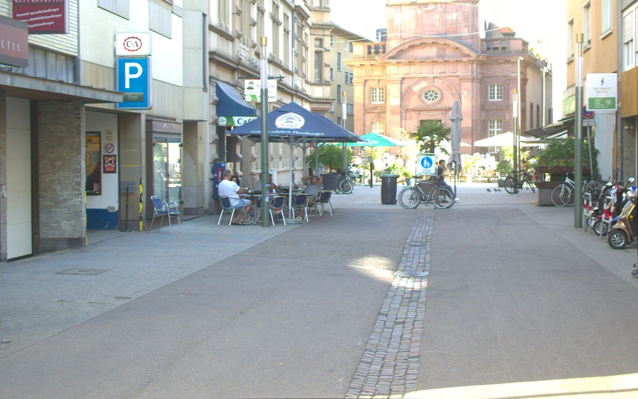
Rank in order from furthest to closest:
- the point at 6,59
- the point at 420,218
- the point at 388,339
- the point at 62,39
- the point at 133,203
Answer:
1. the point at 420,218
2. the point at 133,203
3. the point at 62,39
4. the point at 6,59
5. the point at 388,339

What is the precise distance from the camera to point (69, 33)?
54.2 ft

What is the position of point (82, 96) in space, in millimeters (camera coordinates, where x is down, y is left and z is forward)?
(-1504, 3573, 17360)

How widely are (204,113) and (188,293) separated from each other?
51.9 ft

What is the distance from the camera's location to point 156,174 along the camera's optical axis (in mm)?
25043

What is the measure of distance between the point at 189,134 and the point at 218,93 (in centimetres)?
253

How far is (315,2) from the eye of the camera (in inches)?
2149

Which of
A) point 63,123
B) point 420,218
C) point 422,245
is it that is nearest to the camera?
point 63,123

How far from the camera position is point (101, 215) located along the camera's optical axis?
979 inches

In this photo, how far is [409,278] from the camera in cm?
1669

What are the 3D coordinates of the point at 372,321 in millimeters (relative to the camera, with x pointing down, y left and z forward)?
(1268, -571, 11566)

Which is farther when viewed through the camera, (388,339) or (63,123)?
(63,123)

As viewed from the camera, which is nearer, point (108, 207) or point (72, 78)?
point (72, 78)

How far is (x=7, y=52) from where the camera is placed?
14310 millimetres

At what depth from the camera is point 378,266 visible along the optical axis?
705 inches

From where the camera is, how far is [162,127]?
2508 centimetres

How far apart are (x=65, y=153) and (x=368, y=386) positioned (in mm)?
12787

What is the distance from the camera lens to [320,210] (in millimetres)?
33699

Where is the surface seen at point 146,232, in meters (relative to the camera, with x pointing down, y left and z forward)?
(0.79, 3.61, 24.11)

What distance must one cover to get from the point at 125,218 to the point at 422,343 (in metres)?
15.5

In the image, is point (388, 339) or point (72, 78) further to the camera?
point (72, 78)

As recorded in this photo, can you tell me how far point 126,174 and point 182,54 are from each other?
4174mm

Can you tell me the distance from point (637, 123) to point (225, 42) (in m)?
11.7
